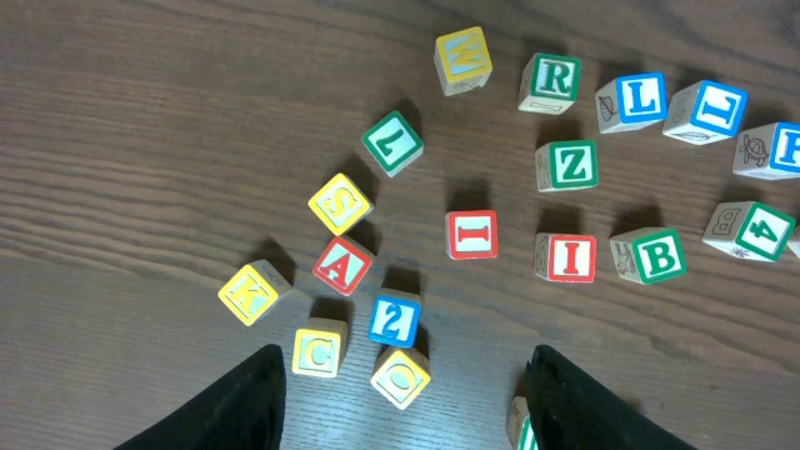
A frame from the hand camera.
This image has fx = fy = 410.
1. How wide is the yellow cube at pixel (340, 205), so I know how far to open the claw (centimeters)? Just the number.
3.1
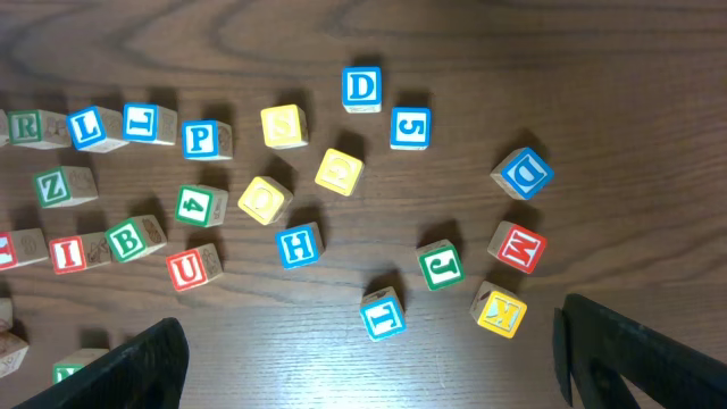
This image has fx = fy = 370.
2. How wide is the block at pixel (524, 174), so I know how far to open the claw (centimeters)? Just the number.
3.6
